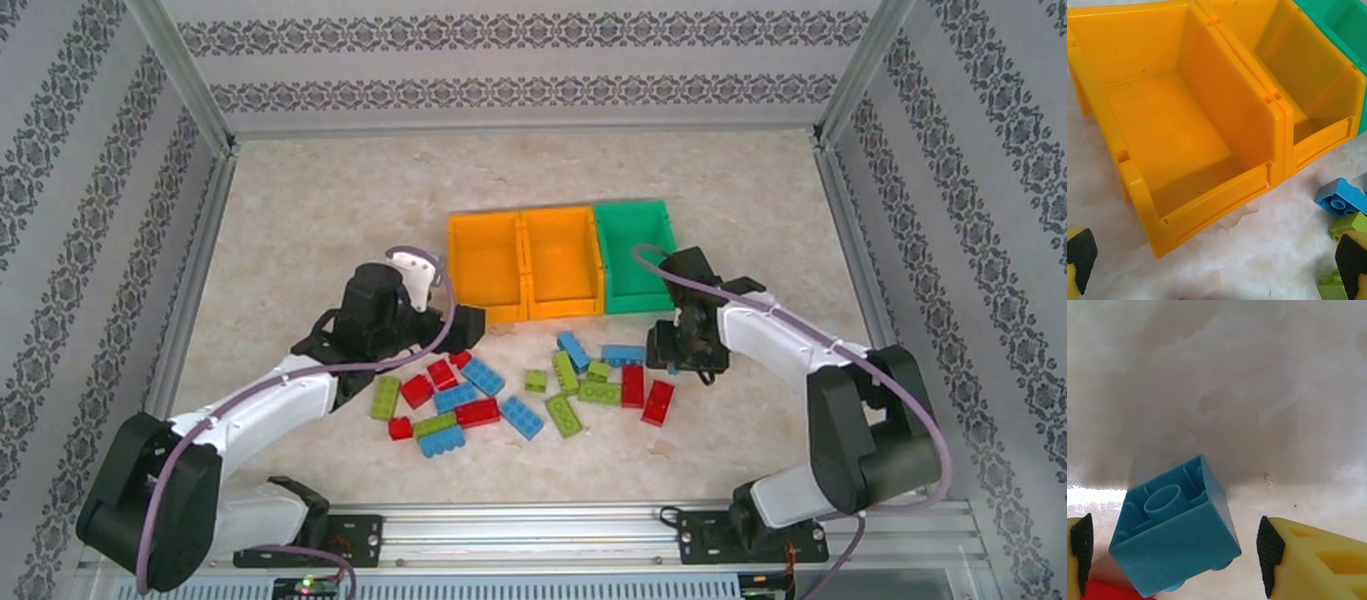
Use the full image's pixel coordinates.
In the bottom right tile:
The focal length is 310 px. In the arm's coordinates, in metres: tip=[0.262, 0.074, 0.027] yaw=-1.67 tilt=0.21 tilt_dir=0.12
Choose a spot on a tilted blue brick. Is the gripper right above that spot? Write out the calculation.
Tilted blue brick: pixel (1172, 523)
Where the gripper would land: (1174, 532)
Gap right in the picture ≈ 0.000 m
Gap up in the picture ≈ 0.009 m
Picture right, in the arm's axes = (cos(yaw), sin(yaw)) = (cos(-1.67), sin(-1.67)) = (-0.099, -0.995)
Picture up, in the arm's axes = (-sin(yaw), cos(yaw)) = (0.995, -0.099)
Move = gap right · picture right + gap up · picture up = 0.000 · (-0.099, -0.995) + 0.009 · (0.995, -0.099) = (0.009, -0.001) m
Target = tip + move = (0.262, 0.074) + (0.009, -0.001) = (0.271, 0.073) m
Length of the move = √(0.009² + (-0.001)²) = 0.009 m
Lined up (within 0.02 m)? 0.009 < 0.02, so yes
